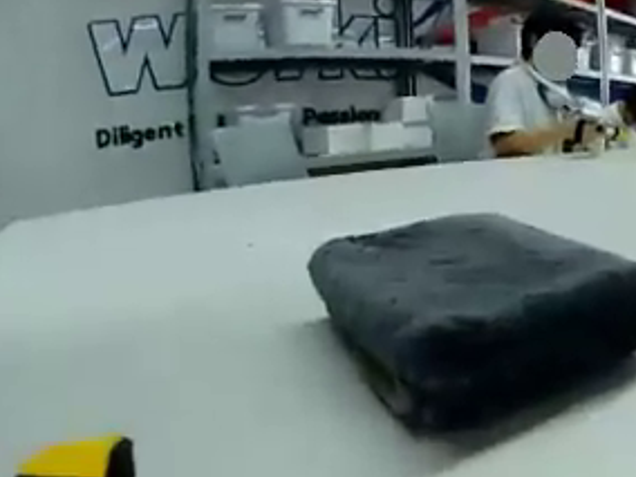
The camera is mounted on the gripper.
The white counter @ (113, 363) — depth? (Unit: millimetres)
~328 millimetres
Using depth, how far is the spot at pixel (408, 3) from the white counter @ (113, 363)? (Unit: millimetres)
~3290 millimetres
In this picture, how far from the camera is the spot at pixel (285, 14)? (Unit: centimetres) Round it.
~209 centimetres
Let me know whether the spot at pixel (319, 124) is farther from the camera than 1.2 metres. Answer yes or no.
yes
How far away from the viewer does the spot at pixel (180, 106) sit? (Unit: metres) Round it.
~2.46 metres
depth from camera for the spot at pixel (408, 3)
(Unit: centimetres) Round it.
~300 centimetres
